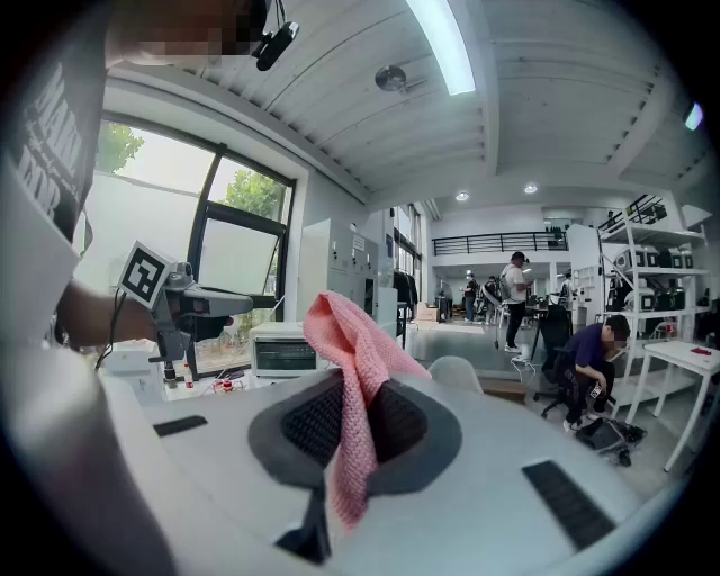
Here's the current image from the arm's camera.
(1) What's the straight distance from the cloth at [348, 348] over to the spot at [402, 160]? Use feet. No need to be exact.
Solution: 8 ft
(2) please estimate depth for the spot at [402, 160]
Use feet. No need to be exact.
Solution: 6 ft
(3) How far off is the spot at [354, 172] from whoever took this picture? Use feet. No need to be exact.
Solution: 7 ft
(4) How much more remote from the camera is the spot at [448, 335] than the cloth at [348, 348]? Use feet. No need to be exact.
Solution: 11 ft
(5) The spot at [343, 204] nearer to the lens than the spot at [378, 239]? Yes or no?
Solution: Yes
(6) depth check: the spot at [309, 249] vs the spot at [411, 334], which is farther
Solution: The spot at [411, 334]
